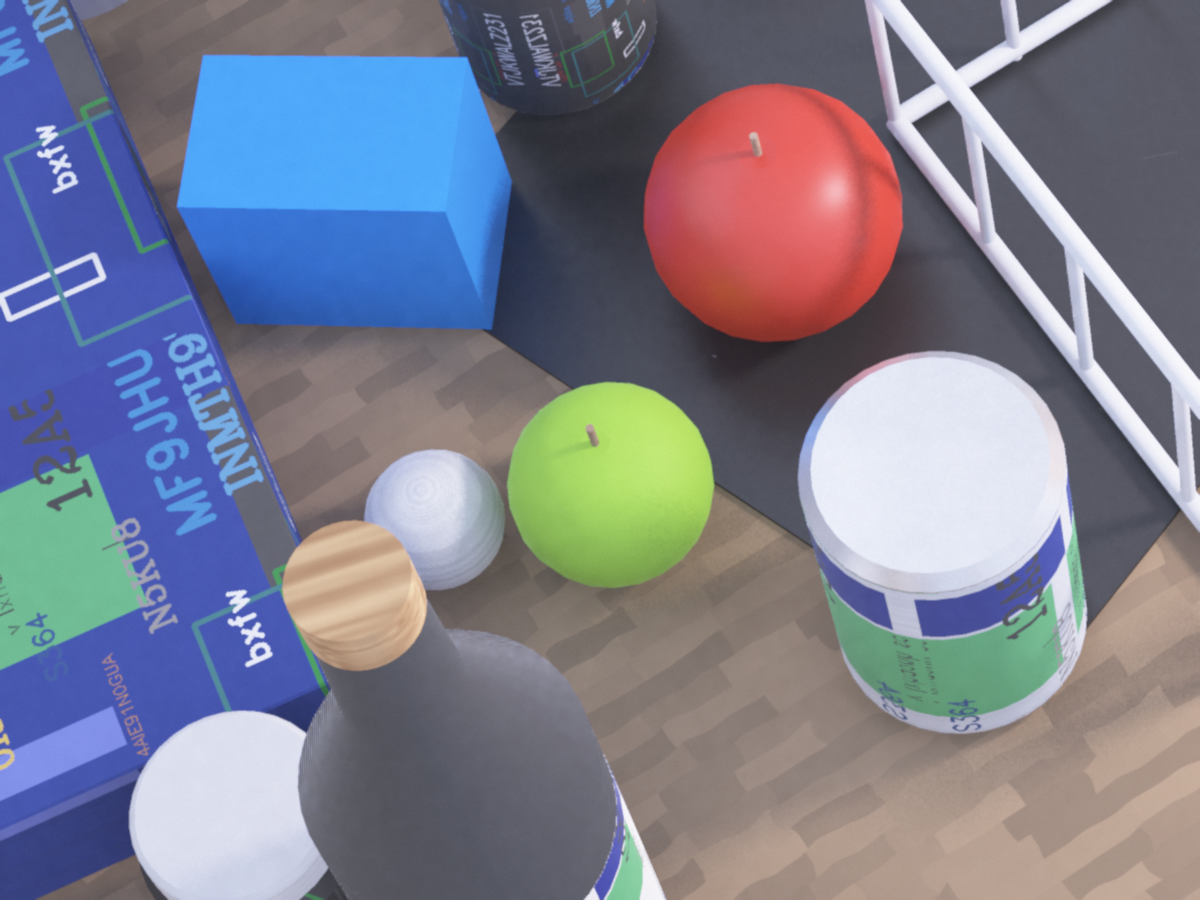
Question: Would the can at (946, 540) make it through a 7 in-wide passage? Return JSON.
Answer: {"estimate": true}

